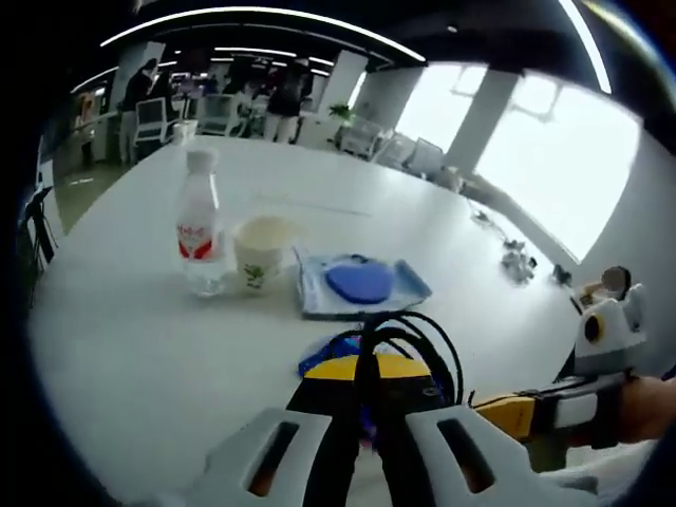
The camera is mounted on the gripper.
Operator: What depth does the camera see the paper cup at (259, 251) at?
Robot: 0.221 metres
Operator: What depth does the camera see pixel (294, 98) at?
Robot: 2.046 metres
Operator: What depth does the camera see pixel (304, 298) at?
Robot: 0.272 metres
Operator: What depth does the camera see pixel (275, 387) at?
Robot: 0.189 metres
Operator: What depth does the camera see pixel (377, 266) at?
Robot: 0.393 metres
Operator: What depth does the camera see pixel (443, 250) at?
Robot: 0.575 metres
